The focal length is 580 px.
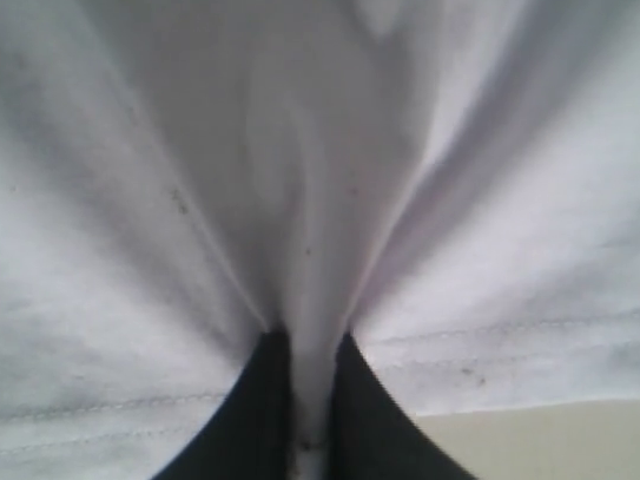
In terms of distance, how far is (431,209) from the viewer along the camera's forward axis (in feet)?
0.40

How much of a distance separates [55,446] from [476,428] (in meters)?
0.09

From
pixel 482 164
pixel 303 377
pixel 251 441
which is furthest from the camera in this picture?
pixel 482 164

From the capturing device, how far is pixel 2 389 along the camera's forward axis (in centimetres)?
12.4

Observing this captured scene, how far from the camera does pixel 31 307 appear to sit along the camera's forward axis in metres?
0.12

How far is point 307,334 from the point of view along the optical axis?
0.374ft

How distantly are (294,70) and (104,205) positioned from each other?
4.6cm

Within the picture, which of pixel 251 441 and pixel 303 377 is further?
pixel 303 377

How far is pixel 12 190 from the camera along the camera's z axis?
108 mm

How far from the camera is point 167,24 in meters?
0.10

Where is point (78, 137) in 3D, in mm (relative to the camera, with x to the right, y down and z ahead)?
(-46, -19, 108)

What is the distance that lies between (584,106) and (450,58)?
30 mm

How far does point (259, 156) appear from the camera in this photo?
114mm

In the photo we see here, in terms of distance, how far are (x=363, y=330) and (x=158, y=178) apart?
0.183 feet

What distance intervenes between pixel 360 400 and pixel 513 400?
6.2 cm

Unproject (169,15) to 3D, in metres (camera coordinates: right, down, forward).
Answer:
(-0.027, -0.040, 0.103)

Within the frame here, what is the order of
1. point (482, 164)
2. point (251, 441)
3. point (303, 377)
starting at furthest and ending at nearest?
point (482, 164) → point (303, 377) → point (251, 441)

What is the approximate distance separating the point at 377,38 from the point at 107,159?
0.06 m

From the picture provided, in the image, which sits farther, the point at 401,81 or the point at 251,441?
the point at 401,81

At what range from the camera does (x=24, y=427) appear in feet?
0.42

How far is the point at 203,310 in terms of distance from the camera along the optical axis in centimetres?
12.3

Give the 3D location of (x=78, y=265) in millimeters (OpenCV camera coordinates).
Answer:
(-49, 5, 116)

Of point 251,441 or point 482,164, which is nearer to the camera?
point 251,441
